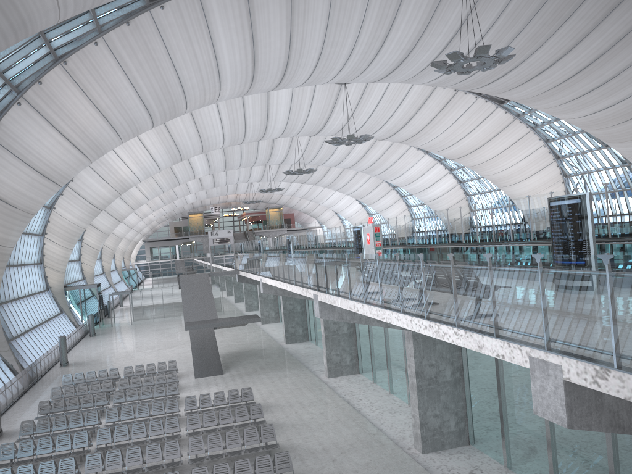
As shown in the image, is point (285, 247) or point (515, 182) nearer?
point (285, 247)

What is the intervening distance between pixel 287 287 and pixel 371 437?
5.73 meters

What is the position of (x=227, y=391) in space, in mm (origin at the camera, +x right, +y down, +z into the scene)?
(-3965, 6921, 24500)

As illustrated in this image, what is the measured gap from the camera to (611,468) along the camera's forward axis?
1094 centimetres

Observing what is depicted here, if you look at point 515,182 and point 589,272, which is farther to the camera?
point 515,182

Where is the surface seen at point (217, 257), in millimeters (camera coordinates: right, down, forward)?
(-8757, 1784, 48687)

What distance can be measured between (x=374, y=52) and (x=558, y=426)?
984 inches

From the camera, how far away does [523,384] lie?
13.6 m

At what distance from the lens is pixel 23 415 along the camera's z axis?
77.0 ft

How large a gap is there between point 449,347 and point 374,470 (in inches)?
162

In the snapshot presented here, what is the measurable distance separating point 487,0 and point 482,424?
23356 millimetres

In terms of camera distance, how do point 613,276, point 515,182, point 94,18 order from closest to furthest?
1. point 613,276
2. point 94,18
3. point 515,182

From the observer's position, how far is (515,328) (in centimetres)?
645

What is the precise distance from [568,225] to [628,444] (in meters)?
4.39

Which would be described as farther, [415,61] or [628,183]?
[415,61]

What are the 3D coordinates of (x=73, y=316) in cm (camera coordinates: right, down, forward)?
(-2136, 703, 4813)

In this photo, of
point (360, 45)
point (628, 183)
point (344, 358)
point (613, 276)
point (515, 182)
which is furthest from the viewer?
point (515, 182)

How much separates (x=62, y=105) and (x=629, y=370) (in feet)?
87.1

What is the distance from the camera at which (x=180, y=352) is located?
1377 inches

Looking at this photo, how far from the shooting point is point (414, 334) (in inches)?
633

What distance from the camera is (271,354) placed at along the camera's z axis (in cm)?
3195

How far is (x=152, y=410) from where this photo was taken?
66.9 feet

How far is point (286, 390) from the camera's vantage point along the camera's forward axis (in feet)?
78.3
